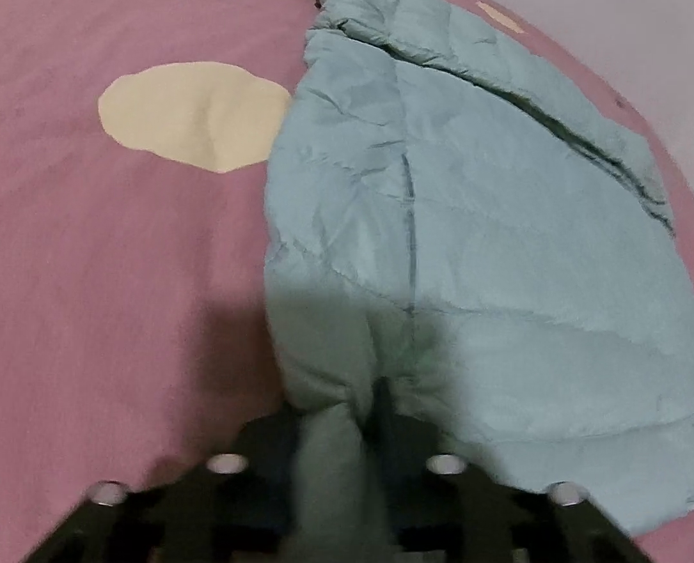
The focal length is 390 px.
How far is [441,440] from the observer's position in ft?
0.289

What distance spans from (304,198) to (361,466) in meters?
0.094

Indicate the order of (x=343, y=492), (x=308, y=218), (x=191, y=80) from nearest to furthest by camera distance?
1. (x=343, y=492)
2. (x=308, y=218)
3. (x=191, y=80)

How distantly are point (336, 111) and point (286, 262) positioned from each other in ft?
0.305

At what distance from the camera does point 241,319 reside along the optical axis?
12.6 cm

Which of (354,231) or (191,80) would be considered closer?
(354,231)

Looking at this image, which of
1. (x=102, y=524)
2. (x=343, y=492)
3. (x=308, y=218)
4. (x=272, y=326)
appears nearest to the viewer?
(x=102, y=524)

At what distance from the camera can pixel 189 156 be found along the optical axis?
0.153 m

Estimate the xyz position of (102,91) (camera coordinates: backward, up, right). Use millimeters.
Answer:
(-153, 97, -122)

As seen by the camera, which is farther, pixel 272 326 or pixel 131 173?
pixel 131 173

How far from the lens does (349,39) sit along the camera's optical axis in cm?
23.0

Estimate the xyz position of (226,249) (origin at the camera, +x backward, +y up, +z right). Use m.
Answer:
(-0.136, 0.012, -0.043)

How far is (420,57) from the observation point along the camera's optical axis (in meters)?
0.252

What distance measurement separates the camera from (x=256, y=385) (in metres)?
0.117

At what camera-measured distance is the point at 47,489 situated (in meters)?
0.076

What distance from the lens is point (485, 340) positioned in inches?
5.57

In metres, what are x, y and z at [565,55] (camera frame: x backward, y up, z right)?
(-0.689, 0.521, 0.501)

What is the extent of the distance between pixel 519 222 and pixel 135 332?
7.14 inches

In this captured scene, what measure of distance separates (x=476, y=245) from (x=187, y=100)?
154mm

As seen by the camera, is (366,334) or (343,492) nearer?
(343,492)

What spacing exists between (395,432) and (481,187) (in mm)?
144

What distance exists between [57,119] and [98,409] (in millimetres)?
136

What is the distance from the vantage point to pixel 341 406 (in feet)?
0.351
